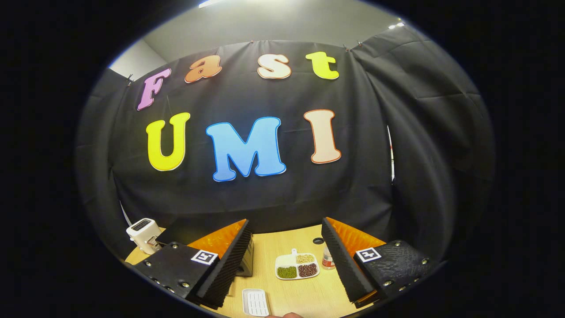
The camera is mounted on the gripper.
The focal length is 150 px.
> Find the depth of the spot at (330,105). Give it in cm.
65.1 centimeters.
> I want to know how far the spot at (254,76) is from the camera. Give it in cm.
58.6 centimeters.
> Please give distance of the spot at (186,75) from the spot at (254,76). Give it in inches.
16.5 inches.
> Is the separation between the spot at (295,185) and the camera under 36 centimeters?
Nope.
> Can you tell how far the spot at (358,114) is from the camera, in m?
0.665 meters.
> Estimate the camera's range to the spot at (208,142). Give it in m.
0.565 meters.
